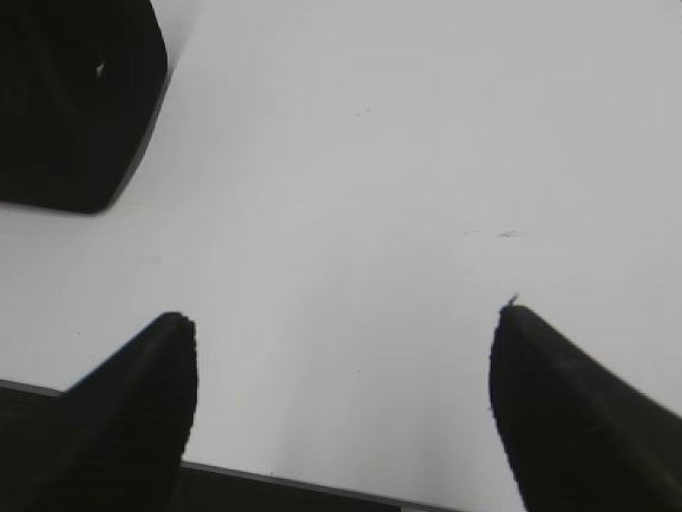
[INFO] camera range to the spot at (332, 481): 30.3 cm
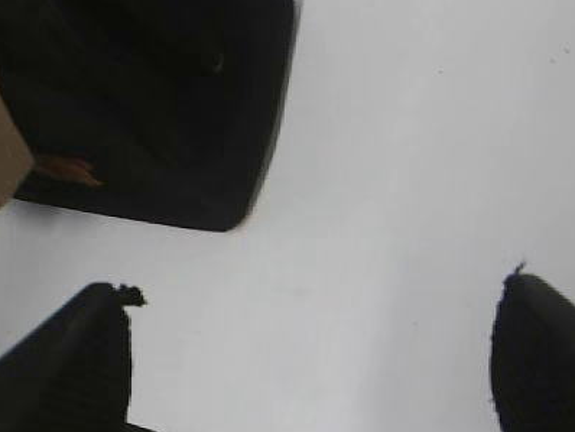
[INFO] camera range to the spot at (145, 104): 31.9 cm
